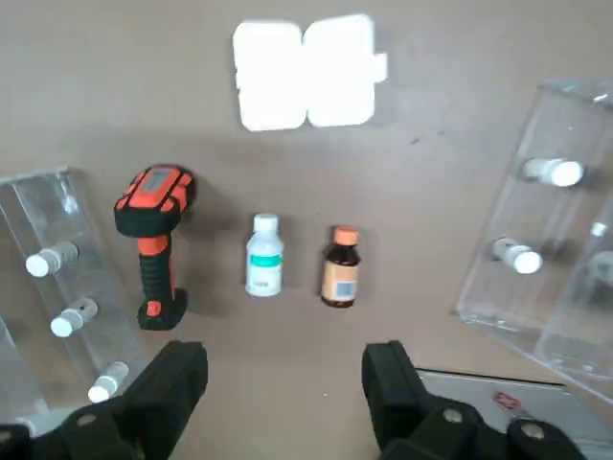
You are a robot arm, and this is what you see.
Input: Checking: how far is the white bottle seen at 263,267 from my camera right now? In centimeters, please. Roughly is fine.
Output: Somewhere near 45cm.
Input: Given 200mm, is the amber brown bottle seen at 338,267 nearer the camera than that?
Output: nope
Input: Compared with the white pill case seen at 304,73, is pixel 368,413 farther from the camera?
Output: yep
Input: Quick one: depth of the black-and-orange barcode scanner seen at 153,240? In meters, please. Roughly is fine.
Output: It's about 0.39m away.
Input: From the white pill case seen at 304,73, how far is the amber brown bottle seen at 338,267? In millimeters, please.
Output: It's about 229mm.
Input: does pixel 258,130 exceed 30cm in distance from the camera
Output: yep
